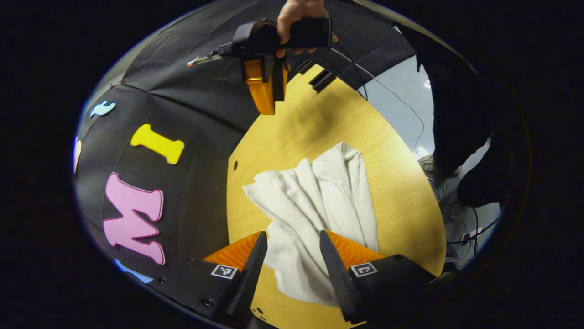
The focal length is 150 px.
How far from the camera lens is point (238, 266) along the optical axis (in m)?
0.07

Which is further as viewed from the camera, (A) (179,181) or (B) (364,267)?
(A) (179,181)

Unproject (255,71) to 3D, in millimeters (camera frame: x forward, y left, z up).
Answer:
(115, 36, 111)

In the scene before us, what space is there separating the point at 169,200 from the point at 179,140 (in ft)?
1.04

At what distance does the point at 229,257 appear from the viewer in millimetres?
82

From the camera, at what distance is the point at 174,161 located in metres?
0.50

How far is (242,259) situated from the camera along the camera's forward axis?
3.23 inches

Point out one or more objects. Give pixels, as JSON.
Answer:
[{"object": "trousers", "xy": [319, 200]}]

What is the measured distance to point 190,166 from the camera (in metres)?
0.56

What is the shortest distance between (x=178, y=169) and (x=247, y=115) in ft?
1.89

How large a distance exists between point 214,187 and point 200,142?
269 mm

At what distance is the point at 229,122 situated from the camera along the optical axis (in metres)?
0.78

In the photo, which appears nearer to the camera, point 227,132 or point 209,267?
point 209,267

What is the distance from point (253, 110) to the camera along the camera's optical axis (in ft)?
2.95

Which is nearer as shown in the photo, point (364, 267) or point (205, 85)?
point (364, 267)

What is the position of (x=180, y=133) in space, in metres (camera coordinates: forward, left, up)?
(0.544, 0.543, 0.193)

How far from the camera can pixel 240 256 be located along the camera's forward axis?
8.6 cm
